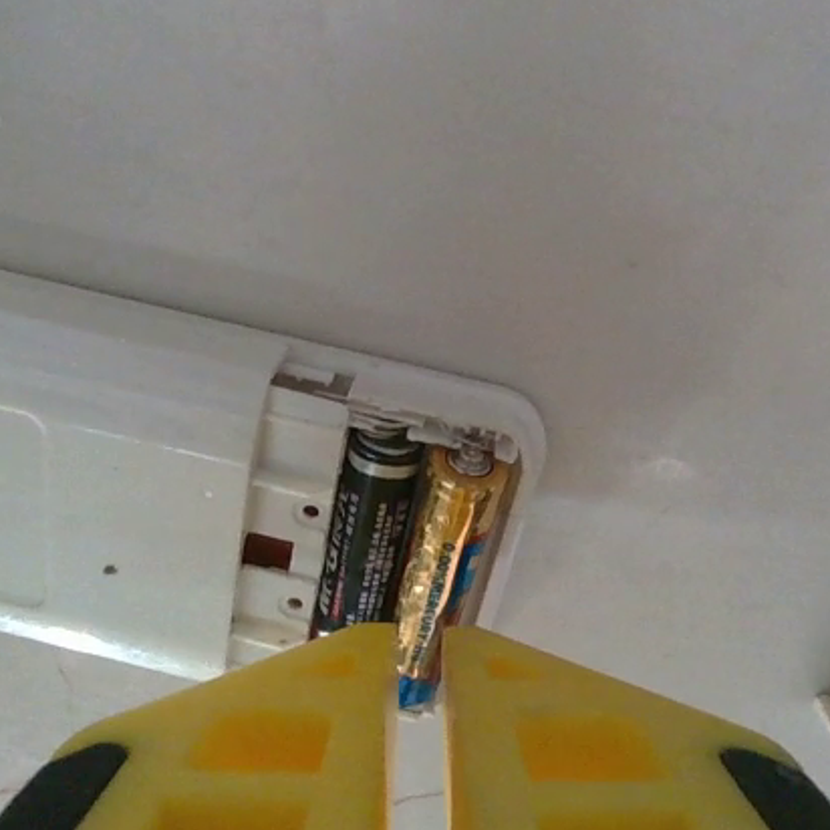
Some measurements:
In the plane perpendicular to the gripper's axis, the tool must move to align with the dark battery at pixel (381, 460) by 0.005 m left and 0.019 m up.
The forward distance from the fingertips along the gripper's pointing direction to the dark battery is 0.015 m.
